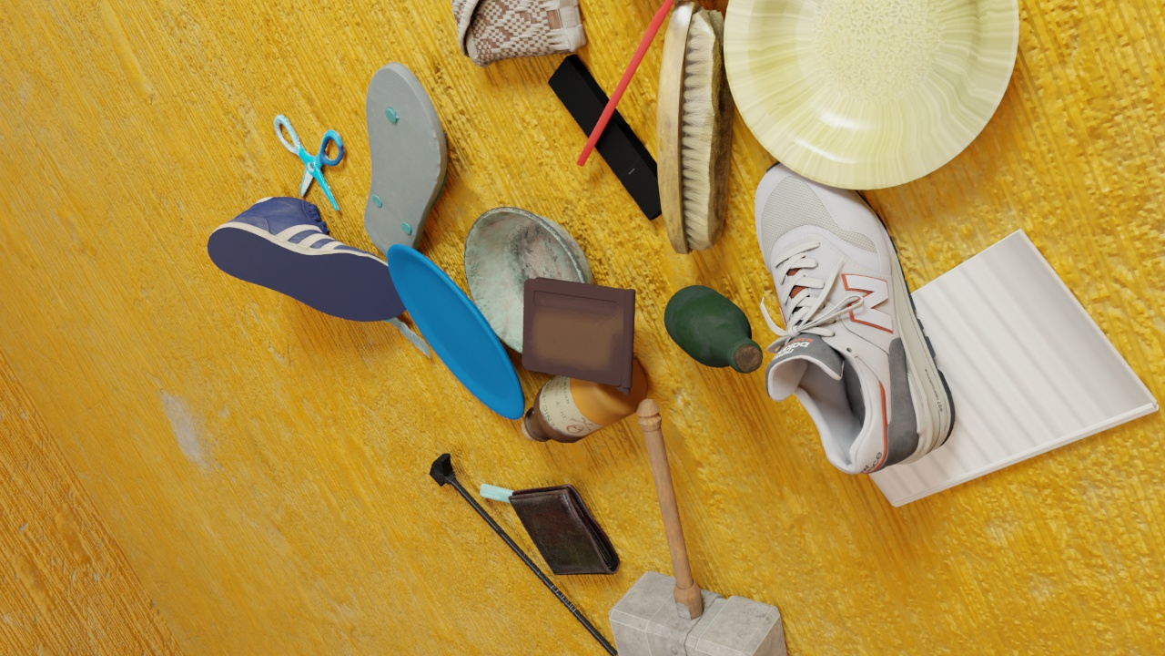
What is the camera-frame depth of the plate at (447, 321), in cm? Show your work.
Edge pixels: (390, 247), (523, 414)
True span across the view ≈ 22.6 cm
Apparent span = √((523 − 390)² + (414 − 247)²) = 213 px
Focal length ≈ 840 px
Distance from the camera = focal length × true span / apparent span = 840 × 22.6 / 213 = 89.1 cm
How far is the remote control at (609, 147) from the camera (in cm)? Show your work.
Edge pixels: (555, 70), (661, 213)
True span across the view ≈ 15.0 cm
Apparent span = √((661 − 555)² + (213 − 70)²) = 178 px
Distance from the camera = focal length × true span / apparent span = 840 × 15.0 / 178 = 70.8 cm
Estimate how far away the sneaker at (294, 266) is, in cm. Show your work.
Edge pixels: (211, 233), (405, 309)
True span across the view ≈ 25.0 cm
Apparent span = √((405 − 211)² + (309 − 233)²) = 208 px
Distance from the camera = focal length × true span / apparent span = 840 × 25.0 / 208 = 101.0 cm
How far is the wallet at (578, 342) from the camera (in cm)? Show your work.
Edge pixels: (526, 280), (628, 393)
True span across the view ≈ 13.6 cm
Apparent span = √((628 − 526)² + (393 − 280)²) = 152 px
Distance from the camera = focal length × true span / apparent span = 840 × 13.6 / 152 = 75.2 cm
